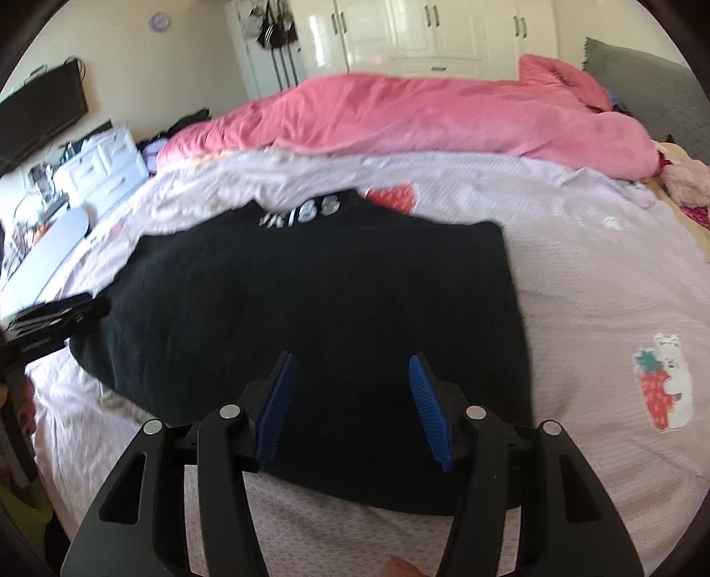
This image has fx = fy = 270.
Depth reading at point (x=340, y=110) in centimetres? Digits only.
38.5
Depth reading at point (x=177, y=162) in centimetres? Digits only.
70.6
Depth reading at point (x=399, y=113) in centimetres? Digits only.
32.0
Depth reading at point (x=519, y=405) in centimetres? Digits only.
11.2
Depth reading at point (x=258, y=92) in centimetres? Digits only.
251.7
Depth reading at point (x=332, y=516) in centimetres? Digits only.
10.3
